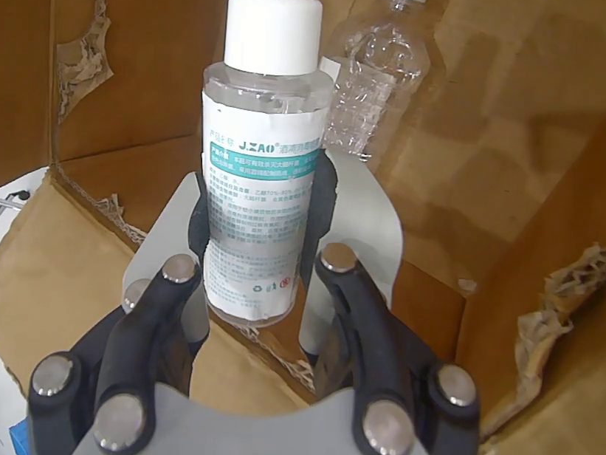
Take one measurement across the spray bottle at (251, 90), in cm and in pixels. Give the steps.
Real size ≈ 3.7 cm
Opposite edges: (203, 83), (331, 104)
Size in pixels = sqrt((331 - 203)^2 + (104 - 83)^2) = 130 px
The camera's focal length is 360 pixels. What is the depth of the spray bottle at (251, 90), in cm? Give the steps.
Depth = focal length * real size / size in pixels = 360 * 3.7 / 130 = 10.2 cm
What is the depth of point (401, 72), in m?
0.21
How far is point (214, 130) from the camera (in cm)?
10.3
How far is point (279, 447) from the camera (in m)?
0.05
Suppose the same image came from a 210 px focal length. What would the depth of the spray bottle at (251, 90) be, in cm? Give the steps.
Depth = focal length * real size / size in pixels = 210 * 3.7 / 130 = 6.0 cm
